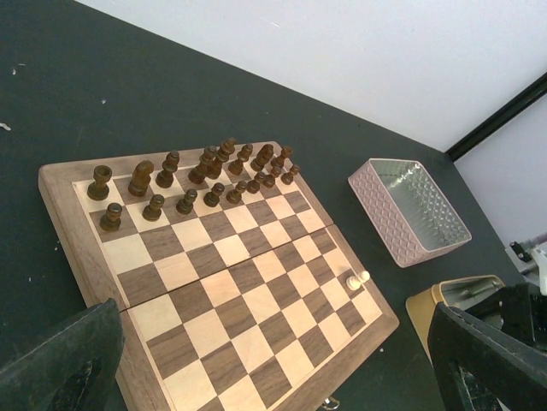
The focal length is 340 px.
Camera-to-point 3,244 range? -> About 25.4 centimeters
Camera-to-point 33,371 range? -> About 6.3 centimeters
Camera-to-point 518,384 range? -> About 6.1 centimeters
